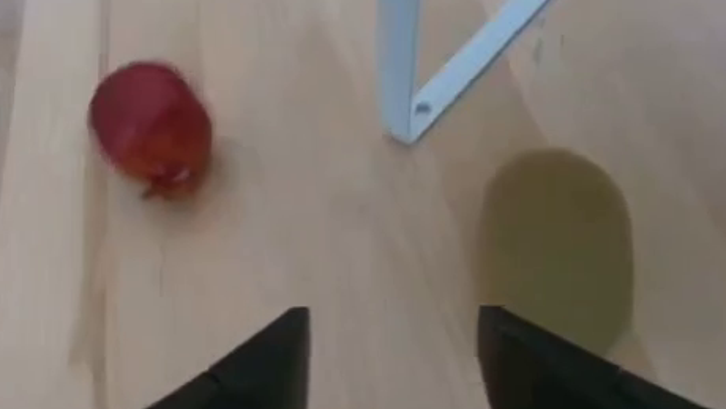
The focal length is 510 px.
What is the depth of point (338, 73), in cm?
23.9
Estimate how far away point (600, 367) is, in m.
0.074
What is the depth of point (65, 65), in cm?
25.6
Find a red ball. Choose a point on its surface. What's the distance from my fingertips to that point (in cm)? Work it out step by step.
Where the fingertips would meet: pixel (392, 326), depth ≈ 10.9 cm
Red ball: pixel (152, 123), depth ≈ 18.6 cm
Forward = object depth - fingertip depth = 18.6 - 10.9 = 7.7 cm
Right of the fingertips ≈ -8.0 cm
Down from the fingertips ≈ -6.1 cm
Straight-line distance = √(forward² + right² + down²) = √(7.7² + (-8.0)² + (-6.1)²) = 12.7 cm
